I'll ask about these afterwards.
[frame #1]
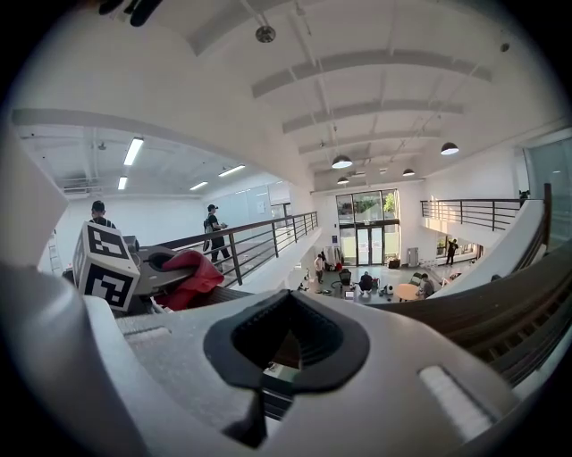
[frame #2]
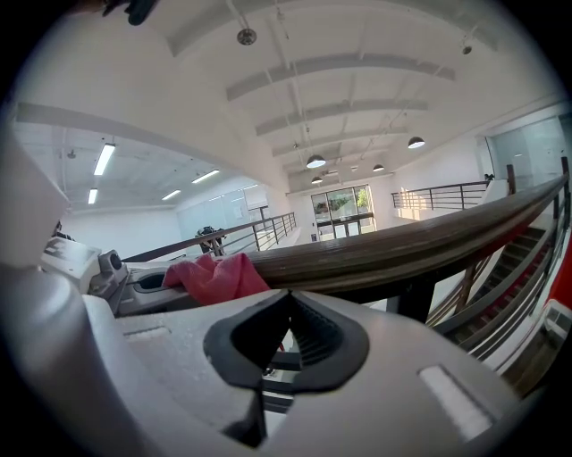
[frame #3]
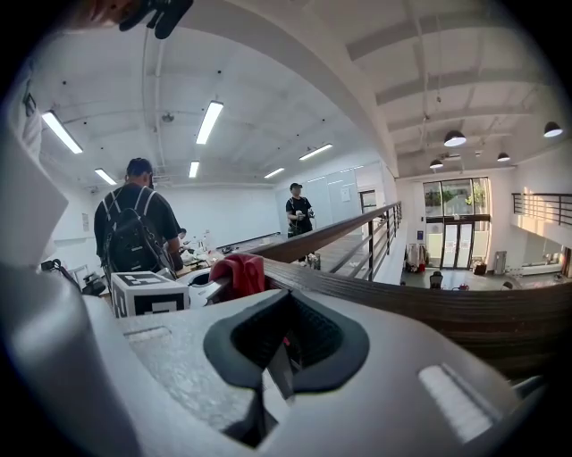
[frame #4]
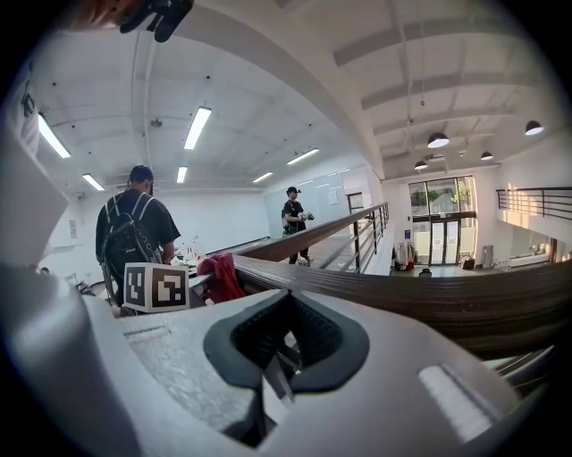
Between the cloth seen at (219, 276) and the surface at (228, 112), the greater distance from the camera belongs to the surface at (228, 112).
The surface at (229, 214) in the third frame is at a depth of 5.7 metres.
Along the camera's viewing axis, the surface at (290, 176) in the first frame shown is 4.0 metres out.
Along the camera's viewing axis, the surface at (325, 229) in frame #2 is 7.8 metres out.
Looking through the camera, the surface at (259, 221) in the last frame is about 6.9 metres away.
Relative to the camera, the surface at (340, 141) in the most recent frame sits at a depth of 4.2 metres.
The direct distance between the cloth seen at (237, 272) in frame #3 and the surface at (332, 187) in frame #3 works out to 5.2 metres.
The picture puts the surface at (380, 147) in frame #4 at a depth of 4.7 metres.
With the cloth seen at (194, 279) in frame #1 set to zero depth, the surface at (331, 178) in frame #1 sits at 6.9 metres.
